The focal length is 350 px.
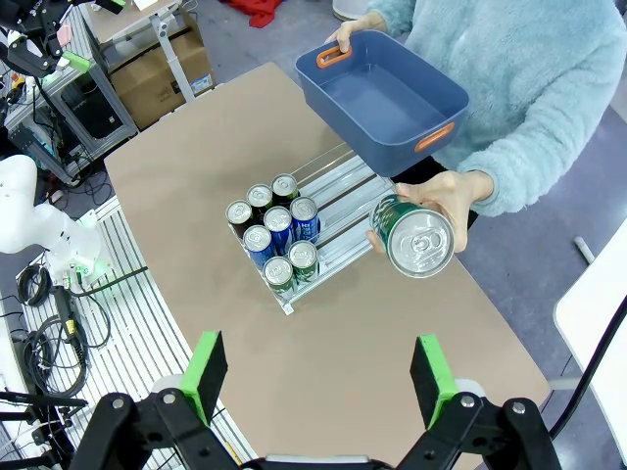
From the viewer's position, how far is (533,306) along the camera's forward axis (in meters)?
1.58

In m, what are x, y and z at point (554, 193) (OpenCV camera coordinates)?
(1.480, -0.314, 1.790)

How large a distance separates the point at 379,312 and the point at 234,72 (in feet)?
6.64

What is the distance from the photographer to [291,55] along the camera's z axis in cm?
217.0

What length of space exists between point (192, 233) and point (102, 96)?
1737 mm

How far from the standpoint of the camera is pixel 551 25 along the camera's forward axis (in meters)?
0.41

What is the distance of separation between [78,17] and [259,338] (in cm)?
222.3

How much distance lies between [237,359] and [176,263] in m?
0.26

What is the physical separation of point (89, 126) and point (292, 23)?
1.62 meters

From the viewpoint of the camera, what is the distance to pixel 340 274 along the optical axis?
751mm

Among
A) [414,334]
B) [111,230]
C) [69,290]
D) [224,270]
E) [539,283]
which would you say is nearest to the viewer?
[414,334]

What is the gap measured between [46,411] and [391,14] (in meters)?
1.39

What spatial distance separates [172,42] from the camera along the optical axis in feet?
5.93

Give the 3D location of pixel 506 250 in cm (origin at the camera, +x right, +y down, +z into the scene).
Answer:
(103.5, 3.0, 169.2)

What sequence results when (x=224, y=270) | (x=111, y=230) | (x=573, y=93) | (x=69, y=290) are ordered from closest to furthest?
1. (x=573, y=93)
2. (x=224, y=270)
3. (x=69, y=290)
4. (x=111, y=230)

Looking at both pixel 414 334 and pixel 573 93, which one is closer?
pixel 573 93

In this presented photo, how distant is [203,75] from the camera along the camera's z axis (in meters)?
1.94

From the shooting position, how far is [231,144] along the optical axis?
885 mm

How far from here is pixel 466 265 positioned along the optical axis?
167.7 centimetres

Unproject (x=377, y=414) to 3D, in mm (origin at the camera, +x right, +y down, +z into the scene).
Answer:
(132, 342, 646)

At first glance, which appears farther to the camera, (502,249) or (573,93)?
(502,249)

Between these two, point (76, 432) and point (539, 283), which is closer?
point (76, 432)

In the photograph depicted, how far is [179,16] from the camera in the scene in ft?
6.71
